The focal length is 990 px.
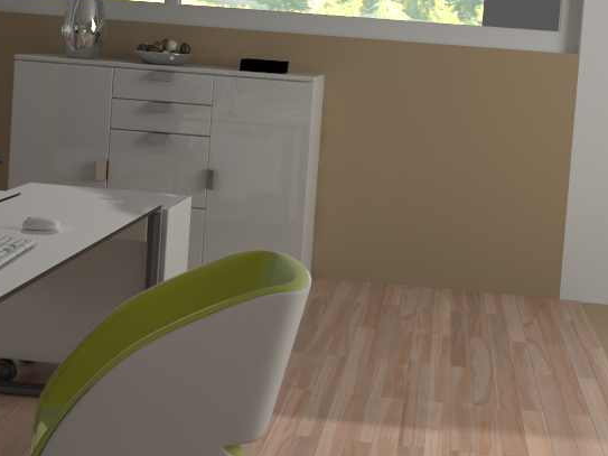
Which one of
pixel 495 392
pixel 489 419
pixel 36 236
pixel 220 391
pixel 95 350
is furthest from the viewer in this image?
pixel 495 392

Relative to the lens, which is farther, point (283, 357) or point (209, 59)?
point (209, 59)

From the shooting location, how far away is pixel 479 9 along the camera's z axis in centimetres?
512

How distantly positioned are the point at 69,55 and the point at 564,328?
2.81 meters

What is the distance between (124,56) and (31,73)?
519 mm

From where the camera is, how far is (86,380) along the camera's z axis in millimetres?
2368

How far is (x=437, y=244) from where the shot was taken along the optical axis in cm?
528

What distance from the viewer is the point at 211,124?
4.96m

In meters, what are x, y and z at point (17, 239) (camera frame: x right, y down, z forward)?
(-0.77, 0.02, 2.78)

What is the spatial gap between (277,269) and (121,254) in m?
1.37

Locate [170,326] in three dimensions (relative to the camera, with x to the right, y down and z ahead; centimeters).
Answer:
(-26, 19, 206)

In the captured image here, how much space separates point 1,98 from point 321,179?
5.91 feet

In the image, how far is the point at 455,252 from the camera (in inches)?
208

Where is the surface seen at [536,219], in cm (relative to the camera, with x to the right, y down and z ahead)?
(123, -4, 518)

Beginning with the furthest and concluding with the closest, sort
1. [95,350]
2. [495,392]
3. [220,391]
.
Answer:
[495,392] > [95,350] > [220,391]

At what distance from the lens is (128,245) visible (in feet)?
11.6

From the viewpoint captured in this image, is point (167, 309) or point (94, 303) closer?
point (167, 309)

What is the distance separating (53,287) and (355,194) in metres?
2.08

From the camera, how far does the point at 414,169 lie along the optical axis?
17.1 ft

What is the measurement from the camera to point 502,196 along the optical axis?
5.18 metres

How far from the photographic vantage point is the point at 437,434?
11.3 ft

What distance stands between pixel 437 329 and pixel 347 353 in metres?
0.58
